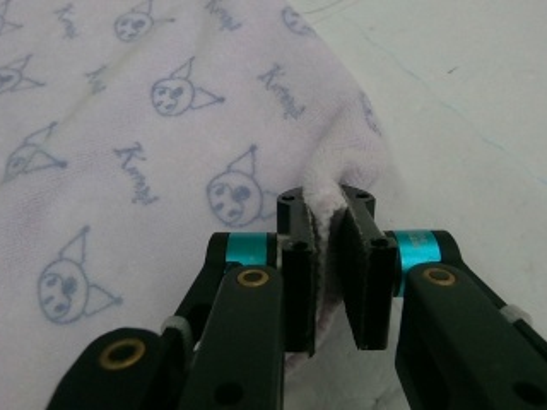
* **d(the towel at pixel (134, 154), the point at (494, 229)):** 12.0 cm
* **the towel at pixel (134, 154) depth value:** 13.3 cm
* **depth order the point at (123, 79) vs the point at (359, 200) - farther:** the point at (123, 79)
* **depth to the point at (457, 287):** 6.6 cm
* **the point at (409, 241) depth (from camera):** 8.0 cm
